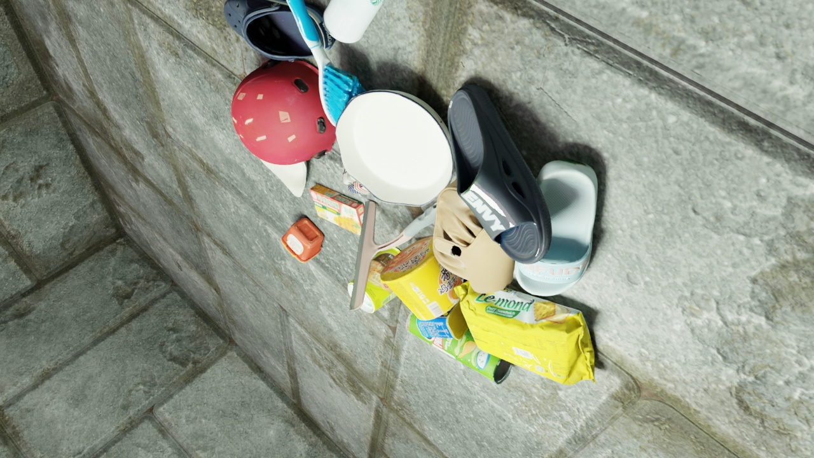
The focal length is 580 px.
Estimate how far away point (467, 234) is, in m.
0.884
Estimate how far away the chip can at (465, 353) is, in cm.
121.8
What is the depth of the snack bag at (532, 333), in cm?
100.9
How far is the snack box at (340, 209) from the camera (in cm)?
129.1
